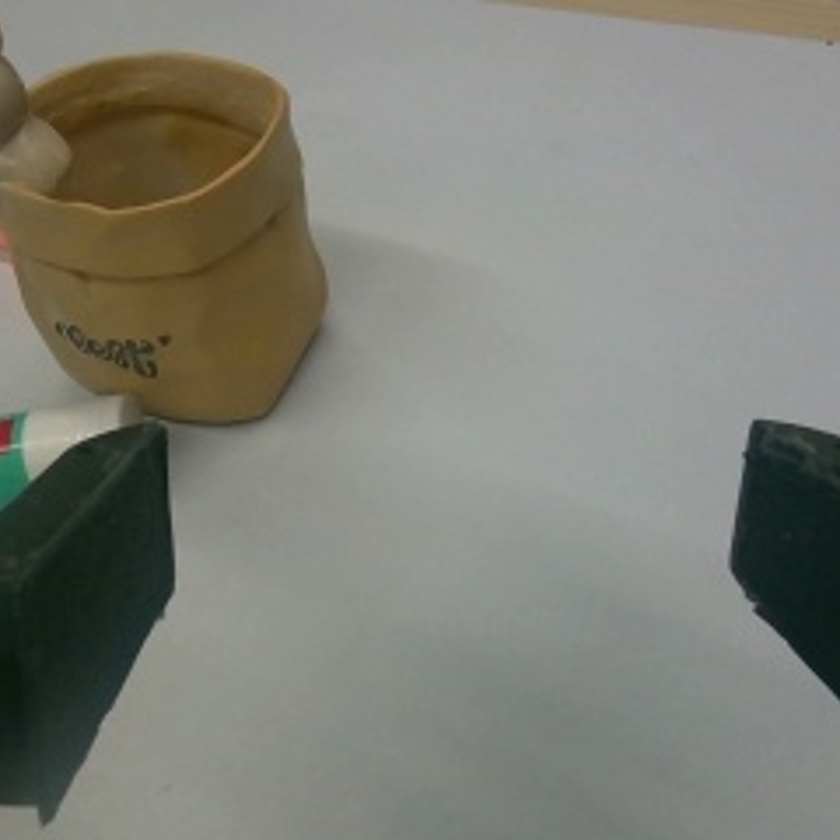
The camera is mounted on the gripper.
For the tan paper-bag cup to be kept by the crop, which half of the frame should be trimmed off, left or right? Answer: right
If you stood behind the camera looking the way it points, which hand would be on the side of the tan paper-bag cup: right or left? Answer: left
